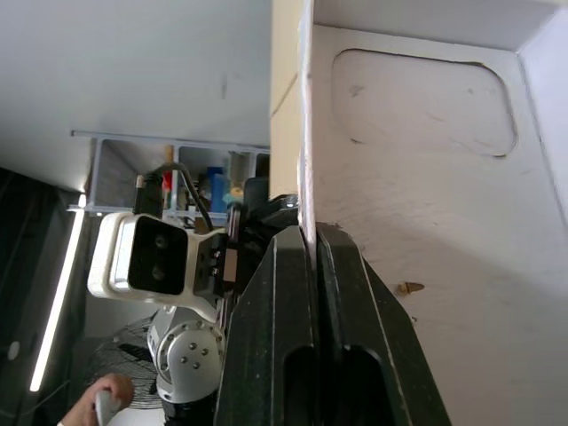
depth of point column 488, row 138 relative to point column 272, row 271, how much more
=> by 0.079 meters
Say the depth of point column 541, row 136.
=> The depth is 0.154 meters.
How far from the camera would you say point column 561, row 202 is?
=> I'd estimate 0.143 meters.
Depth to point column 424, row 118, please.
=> Looks like 0.147 meters.
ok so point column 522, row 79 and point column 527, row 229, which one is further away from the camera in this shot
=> Probably point column 522, row 79.
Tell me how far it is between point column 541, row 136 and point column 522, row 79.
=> That's roughly 0.030 meters.
